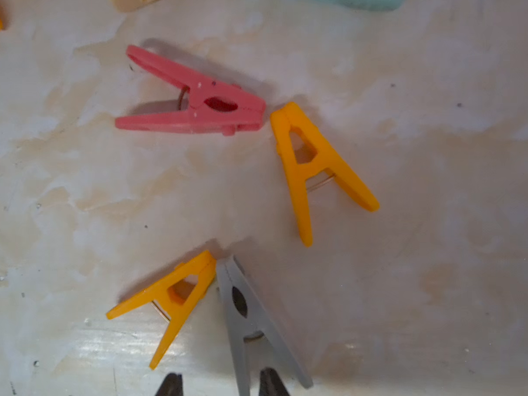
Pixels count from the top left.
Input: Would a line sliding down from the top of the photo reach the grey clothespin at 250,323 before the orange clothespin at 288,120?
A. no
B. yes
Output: A
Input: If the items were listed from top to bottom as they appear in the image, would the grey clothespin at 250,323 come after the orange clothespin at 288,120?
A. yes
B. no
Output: A
